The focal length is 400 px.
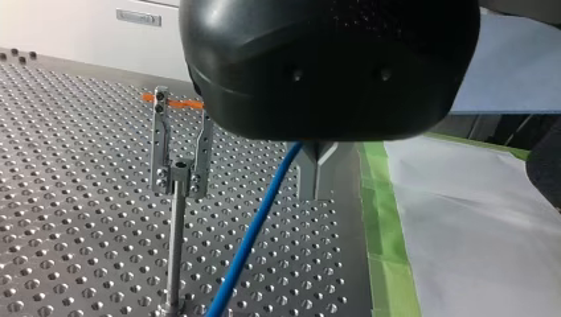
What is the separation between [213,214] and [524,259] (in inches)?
13.29

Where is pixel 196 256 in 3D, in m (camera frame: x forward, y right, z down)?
(0.338, -0.074, 0.072)

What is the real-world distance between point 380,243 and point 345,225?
0.127 ft

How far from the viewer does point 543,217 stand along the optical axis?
542 mm

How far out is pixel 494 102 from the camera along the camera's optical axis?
0.70m

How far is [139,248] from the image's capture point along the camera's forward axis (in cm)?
33.5

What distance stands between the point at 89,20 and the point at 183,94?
63.5 cm

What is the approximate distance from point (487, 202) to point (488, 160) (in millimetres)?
144

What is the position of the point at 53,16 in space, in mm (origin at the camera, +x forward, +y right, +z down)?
(1065, -612, -409)

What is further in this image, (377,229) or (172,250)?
(377,229)

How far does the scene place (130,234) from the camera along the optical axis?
347mm

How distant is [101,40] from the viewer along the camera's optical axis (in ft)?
3.59

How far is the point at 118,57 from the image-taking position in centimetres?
111.8

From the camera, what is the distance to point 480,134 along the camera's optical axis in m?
1.19

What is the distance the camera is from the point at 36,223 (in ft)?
1.11

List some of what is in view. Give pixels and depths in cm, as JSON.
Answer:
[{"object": "clip", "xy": [180, 175], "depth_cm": 22.9}]

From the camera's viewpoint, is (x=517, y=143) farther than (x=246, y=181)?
Yes

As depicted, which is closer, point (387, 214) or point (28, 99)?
point (387, 214)
